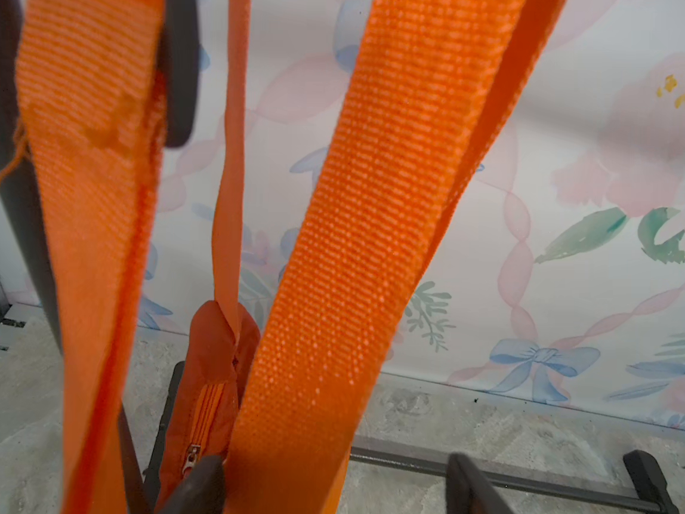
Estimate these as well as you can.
sideways and up-down gripper shift to the orange webbing strap at (466, 8) ... 1 inch right, 4 inches up.
the orange webbing strap at (466, 8) distance from lens ... 2 inches.
